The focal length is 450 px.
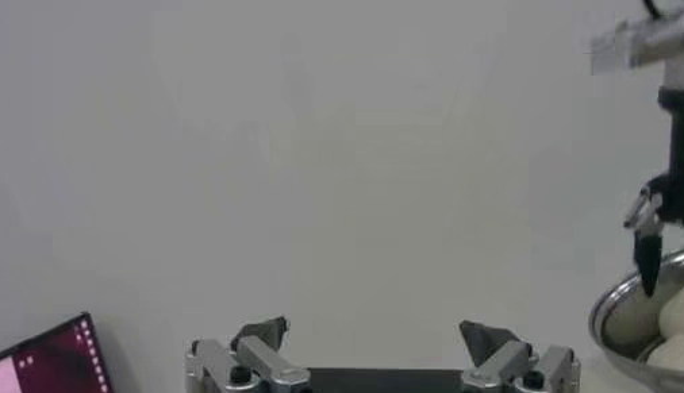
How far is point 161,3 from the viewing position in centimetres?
79.7

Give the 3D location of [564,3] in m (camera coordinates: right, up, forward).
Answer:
(0.330, 0.286, 0.656)

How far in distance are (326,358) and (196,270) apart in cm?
27.6

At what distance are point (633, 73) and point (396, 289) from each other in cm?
48.0

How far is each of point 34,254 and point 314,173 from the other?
22.70 inches

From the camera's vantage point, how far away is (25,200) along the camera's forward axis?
0.864 meters

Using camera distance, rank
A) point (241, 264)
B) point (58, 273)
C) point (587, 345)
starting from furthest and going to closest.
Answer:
1. point (58, 273)
2. point (241, 264)
3. point (587, 345)

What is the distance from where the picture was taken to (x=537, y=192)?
67.2 centimetres

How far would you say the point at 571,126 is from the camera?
65.9 centimetres

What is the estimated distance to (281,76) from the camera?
0.753 metres

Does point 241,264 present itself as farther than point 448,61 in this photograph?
Yes

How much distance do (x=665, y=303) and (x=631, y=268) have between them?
0.671 ft

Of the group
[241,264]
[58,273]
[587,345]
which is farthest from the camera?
[58,273]

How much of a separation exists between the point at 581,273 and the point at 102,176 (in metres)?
0.839

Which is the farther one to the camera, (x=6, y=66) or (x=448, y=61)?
(x=6, y=66)

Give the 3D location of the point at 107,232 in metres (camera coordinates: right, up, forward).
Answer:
(-0.431, -0.068, 0.829)

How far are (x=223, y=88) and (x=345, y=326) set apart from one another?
0.454 meters

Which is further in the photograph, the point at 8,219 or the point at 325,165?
the point at 8,219

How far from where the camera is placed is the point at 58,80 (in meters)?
0.844

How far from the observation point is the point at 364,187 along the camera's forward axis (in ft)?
2.389

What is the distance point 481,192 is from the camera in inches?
27.14

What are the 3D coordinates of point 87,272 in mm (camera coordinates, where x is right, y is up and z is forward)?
(-477, -142, 840)

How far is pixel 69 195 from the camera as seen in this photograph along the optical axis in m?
0.844
